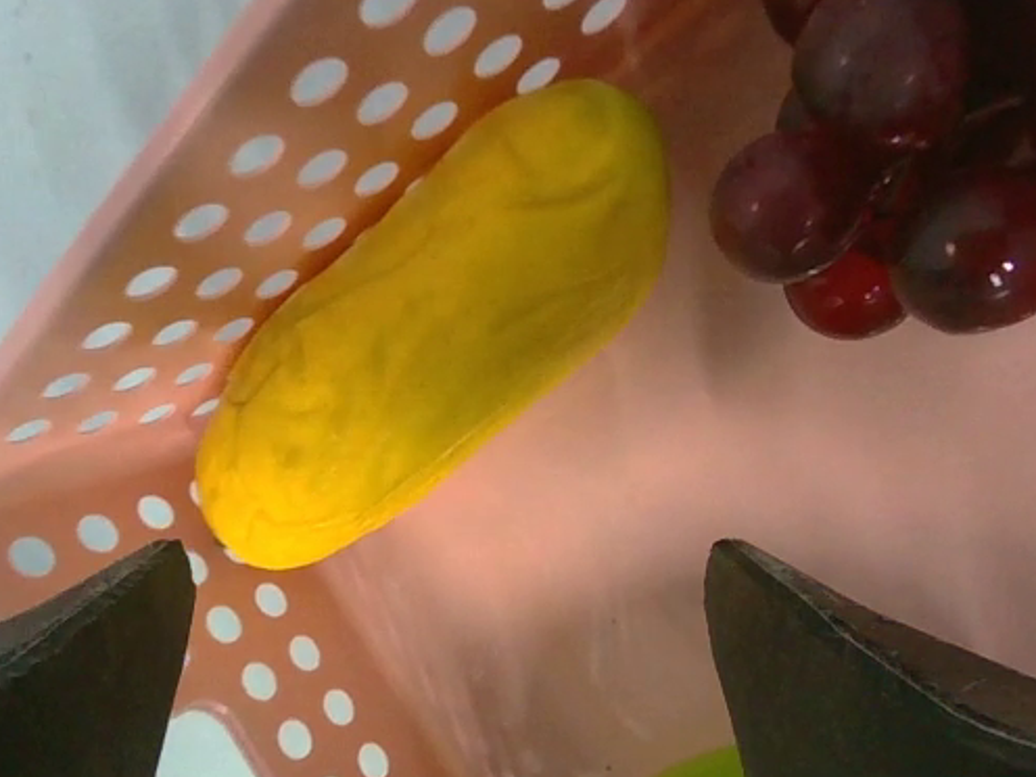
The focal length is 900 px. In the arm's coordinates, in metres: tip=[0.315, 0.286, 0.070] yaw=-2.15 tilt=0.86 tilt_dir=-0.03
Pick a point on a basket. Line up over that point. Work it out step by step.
Basket: pixel (1026, 483)
Going straight down, the gripper lands at: (576, 504)
Offset right in the image ≈ 0.081 m
Offset up in the image ≈ 0.013 m
Image right, in the arm's axes = (cos(yaw), sin(yaw)) = (cos(-2.15), sin(-2.15)) = (-0.547, -0.837)
Image up, in the arm's axes = (-sin(yaw), cos(yaw)) = (0.837, -0.547)
Move = offset right × image right + offset up × image up = 0.081 × (-0.547, -0.837) + 0.013 × (0.837, -0.547) = (-0.033, -0.075) m
New position = tip + move = (0.315, 0.286) + (-0.033, -0.075) = (0.282, 0.211) m
Distance to move = √((-0.033)² + (-0.075)²) = 0.082 m
Lined up already (within 0.02 m)? 0.082 ≥ 0.02, so no
